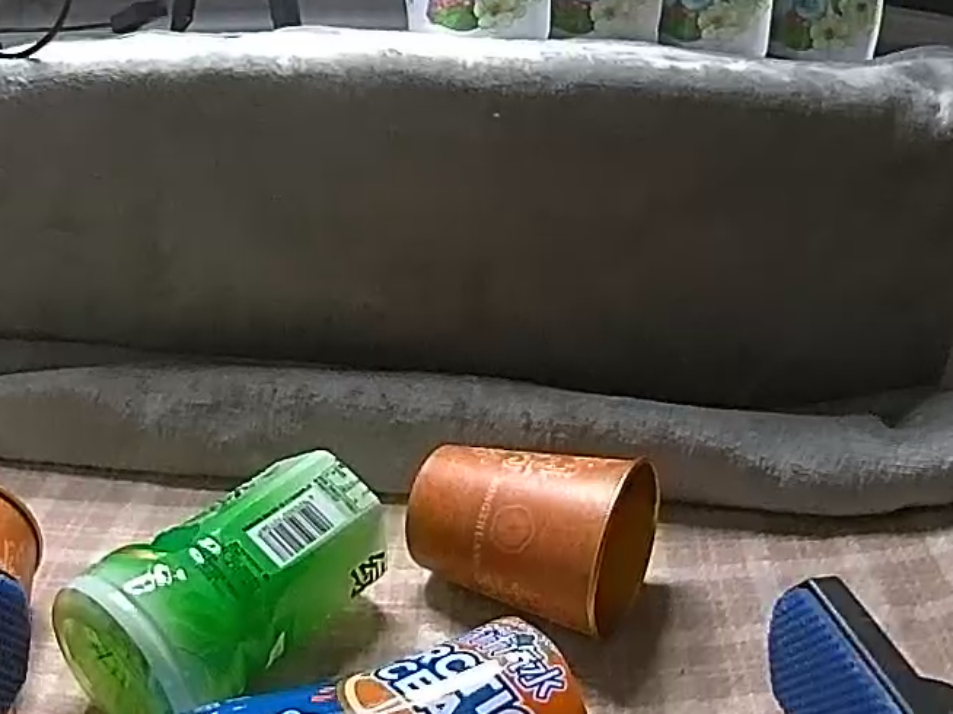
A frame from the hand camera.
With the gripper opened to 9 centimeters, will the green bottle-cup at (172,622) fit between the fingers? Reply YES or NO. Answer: YES
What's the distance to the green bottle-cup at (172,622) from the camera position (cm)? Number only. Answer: 26
